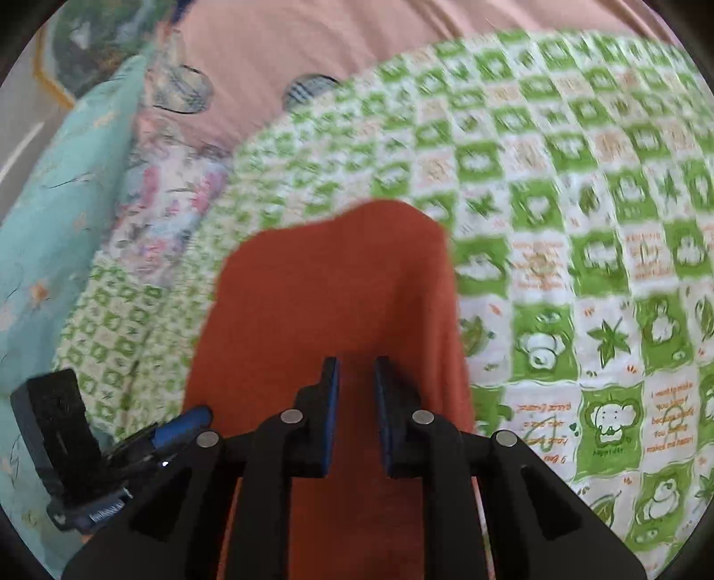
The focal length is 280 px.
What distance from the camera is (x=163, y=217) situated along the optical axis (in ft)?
1.501

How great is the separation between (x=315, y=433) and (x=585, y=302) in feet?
0.486

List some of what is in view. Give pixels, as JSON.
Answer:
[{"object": "teal pillow", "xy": [54, 223]}]

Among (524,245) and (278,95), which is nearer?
(524,245)

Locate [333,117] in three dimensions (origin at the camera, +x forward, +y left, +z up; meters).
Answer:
(0.323, 0.030, 0.248)

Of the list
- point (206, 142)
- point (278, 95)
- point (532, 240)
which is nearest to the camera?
point (532, 240)

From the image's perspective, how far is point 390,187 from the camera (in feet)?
0.745

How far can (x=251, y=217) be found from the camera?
348mm

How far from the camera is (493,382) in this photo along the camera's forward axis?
12.1 centimetres

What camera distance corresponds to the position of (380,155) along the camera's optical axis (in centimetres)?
24.8

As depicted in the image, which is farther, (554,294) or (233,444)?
(554,294)

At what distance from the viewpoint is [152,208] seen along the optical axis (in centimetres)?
44.9

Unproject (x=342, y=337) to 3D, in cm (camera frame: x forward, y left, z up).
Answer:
(15.0, 0.7, -2.3)

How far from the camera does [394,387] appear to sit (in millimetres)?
97

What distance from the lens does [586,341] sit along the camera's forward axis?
103 mm

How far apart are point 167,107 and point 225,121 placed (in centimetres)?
15.9

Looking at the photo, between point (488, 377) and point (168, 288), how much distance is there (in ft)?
1.911

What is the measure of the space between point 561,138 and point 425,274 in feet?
0.565
